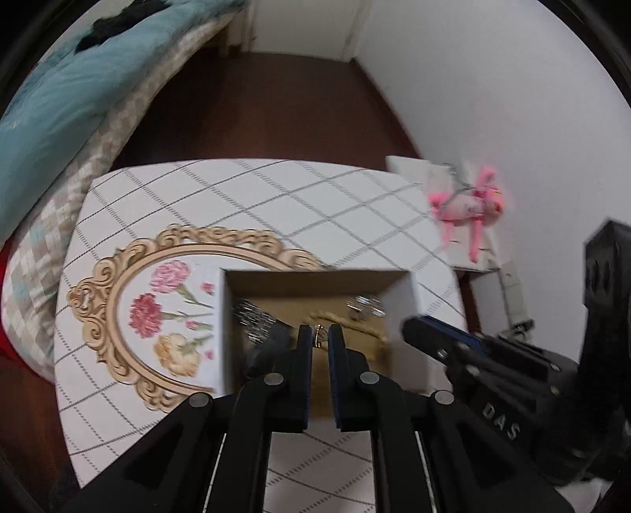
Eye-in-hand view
Q1. Which of these is closer to the viewer: pixel (413, 238) or pixel (230, 321)?
A1. The closer one is pixel (230, 321).

Q2. From this vantage point, how far off is pixel (331, 176)?
A2. The depth is 33.7 cm.

Q3. which is deeper pixel (407, 167) or pixel (279, 262)
A3. The farther one is pixel (407, 167).

Q4. What's the camera's distance to pixel (260, 110)?
A4. Approximately 101.9 cm.

